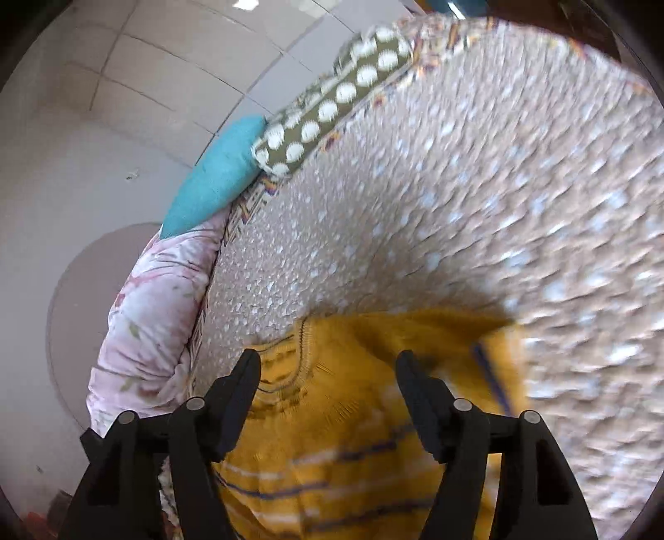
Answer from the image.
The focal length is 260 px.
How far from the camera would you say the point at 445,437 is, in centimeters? 6.2
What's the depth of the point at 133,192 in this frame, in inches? 56.6
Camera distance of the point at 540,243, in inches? 4.8
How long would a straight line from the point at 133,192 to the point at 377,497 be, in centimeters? 218.6
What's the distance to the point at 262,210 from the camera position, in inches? 21.3
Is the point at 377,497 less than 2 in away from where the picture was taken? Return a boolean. false
